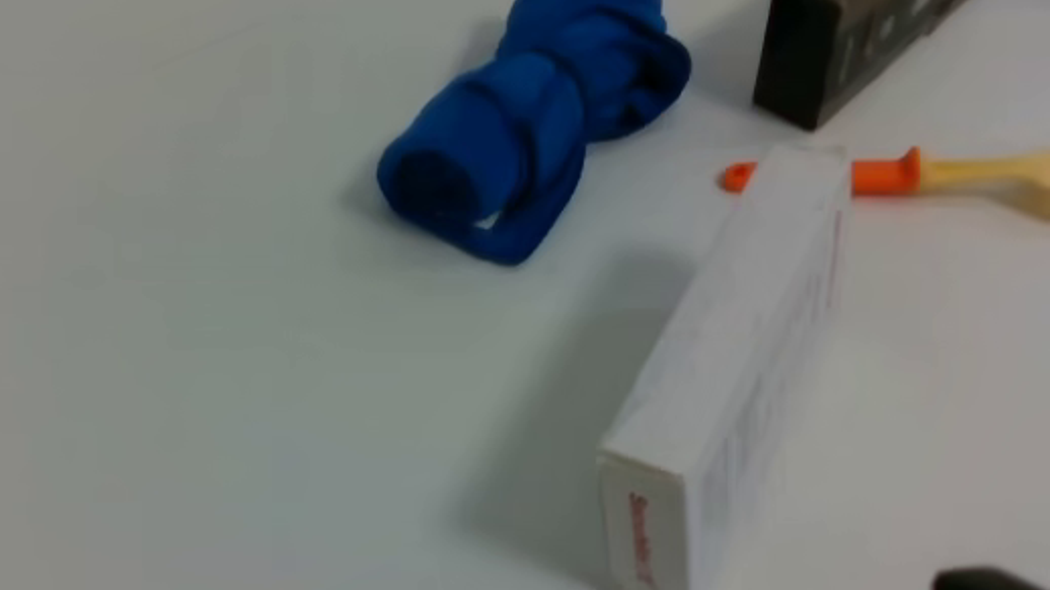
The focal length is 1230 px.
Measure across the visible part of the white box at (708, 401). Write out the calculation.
Physical size ~ 16.5 cm
Edges: (618, 589), (829, 151)
Size in pixels = sqrt((829 - 618)**2 + (589 - 151)**2) = 486 px
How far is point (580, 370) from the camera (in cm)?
47.2
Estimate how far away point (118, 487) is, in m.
0.455
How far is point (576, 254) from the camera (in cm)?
51.3
